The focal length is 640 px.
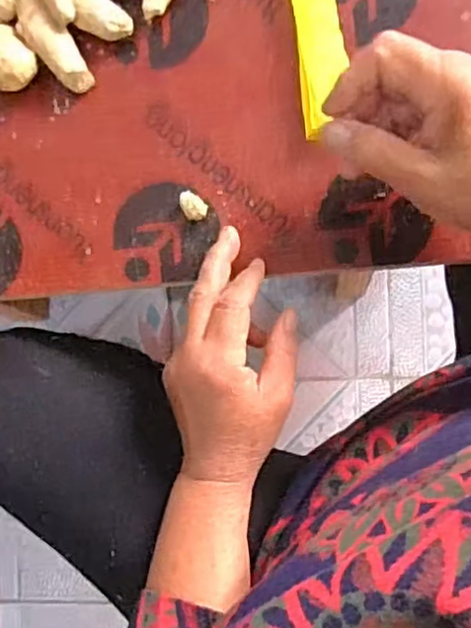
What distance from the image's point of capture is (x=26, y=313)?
91.9cm

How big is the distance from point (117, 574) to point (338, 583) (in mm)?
253

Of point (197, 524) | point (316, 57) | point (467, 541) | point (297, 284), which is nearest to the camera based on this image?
point (467, 541)

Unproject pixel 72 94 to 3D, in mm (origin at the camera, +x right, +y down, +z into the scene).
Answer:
(-110, -146, 452)

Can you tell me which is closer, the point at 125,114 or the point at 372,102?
the point at 372,102

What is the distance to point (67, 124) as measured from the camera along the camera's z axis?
0.45m

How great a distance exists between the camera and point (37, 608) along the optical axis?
86.7 centimetres

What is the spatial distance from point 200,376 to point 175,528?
0.328ft

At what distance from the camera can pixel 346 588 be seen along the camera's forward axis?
21.2 cm

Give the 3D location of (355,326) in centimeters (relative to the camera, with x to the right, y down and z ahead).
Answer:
(16.6, 1.9, 88.3)

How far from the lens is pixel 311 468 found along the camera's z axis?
0.43 m

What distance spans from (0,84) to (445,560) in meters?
0.40

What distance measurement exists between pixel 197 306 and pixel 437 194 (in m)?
0.15

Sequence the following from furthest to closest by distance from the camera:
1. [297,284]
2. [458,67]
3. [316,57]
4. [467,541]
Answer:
[297,284]
[316,57]
[458,67]
[467,541]

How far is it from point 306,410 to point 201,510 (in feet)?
1.68

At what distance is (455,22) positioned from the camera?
0.43m

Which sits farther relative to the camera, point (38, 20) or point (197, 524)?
point (38, 20)

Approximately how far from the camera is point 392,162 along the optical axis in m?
0.33

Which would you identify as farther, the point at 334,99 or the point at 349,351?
the point at 349,351

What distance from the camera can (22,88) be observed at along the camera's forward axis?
44.7cm

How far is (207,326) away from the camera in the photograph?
390 mm

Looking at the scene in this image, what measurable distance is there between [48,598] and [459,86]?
83.6cm

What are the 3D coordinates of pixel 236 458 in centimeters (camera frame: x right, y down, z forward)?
(0.1, 8.9, 38.7)
